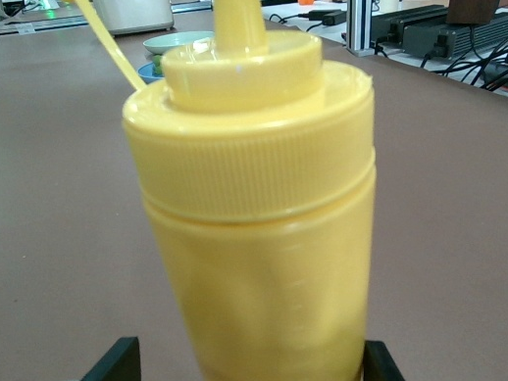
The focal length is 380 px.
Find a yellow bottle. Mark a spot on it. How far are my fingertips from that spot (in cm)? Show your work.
Where the fingertips would meet: at (254, 349), depth ≈ 16.4 cm
Yellow bottle: at (252, 140), depth ≈ 7.6 cm
Ahead = object depth - fingertip depth = 7.6 - 16.4 = -8.8 cm
Right of the fingertips ≈ 0.5 cm
Down from the fingertips ≈ -7.4 cm
Straight-line distance = √(ahead² + right² + down²) = √((-8.8)² + 0.5² + (-7.4)²) = 11.5 cm
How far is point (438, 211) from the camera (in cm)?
31.8
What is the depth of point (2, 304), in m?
0.268
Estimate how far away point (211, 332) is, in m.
0.109
